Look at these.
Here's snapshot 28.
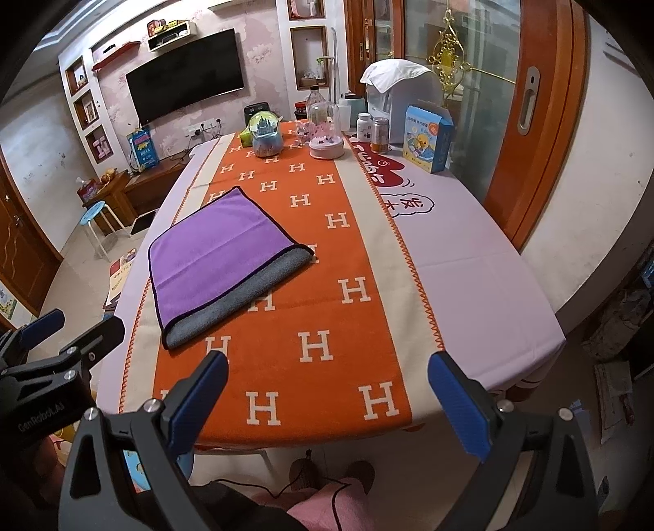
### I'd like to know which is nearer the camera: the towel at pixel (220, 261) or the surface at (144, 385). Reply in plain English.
In the depth comparison of the towel at pixel (220, 261) and the surface at (144, 385), the closer one is the surface at (144, 385).

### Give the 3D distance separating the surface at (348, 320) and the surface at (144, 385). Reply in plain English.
The estimated distance from the surface at (144, 385) to the surface at (348, 320) is 355 mm.

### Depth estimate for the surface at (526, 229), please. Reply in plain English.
In this image, the depth of the surface at (526, 229) is roughly 398 mm.

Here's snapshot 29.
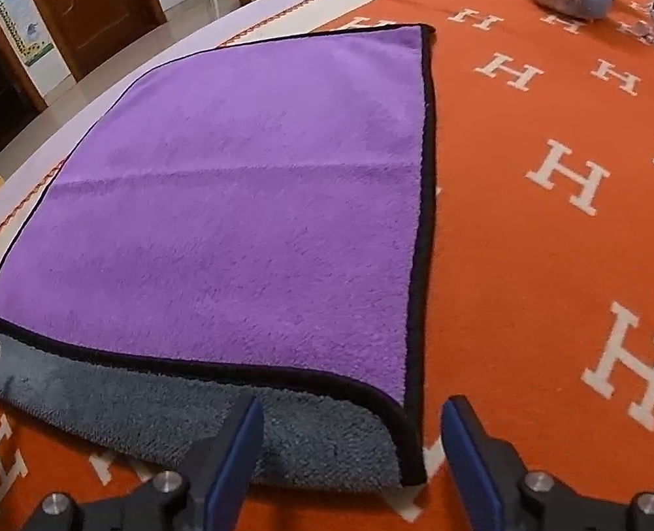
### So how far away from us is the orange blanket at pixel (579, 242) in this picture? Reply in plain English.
The z-distance from the camera to the orange blanket at pixel (579, 242) is 173 mm.

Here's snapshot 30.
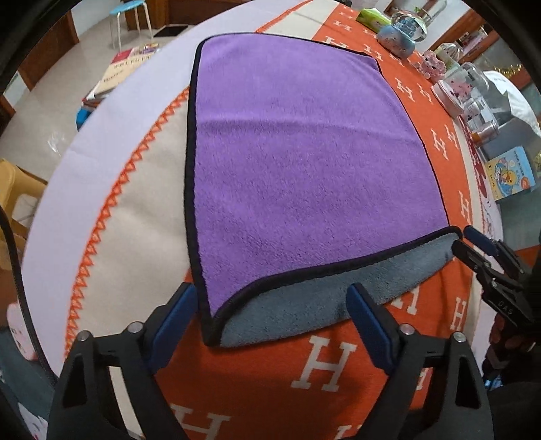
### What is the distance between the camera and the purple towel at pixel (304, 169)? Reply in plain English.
Along the camera's viewing axis, the purple towel at pixel (304, 169) is 154 mm out.

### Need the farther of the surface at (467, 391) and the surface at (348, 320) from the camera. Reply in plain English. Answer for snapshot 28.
Of the surface at (467, 391) and the surface at (348, 320), the one sitting further away is the surface at (348, 320).

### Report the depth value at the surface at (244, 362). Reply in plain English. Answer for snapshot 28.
As far as I can tell, the surface at (244, 362) is 331 mm from the camera.

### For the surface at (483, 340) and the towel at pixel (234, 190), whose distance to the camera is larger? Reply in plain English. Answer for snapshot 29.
Of the surface at (483, 340) and the towel at pixel (234, 190), the more remote from the camera is the towel at pixel (234, 190).

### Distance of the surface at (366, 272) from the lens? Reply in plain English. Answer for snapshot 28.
The estimated depth of the surface at (366, 272) from the camera is 416 mm.

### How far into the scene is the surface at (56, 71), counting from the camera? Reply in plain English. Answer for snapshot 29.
The range from the camera to the surface at (56, 71) is 2356 mm.

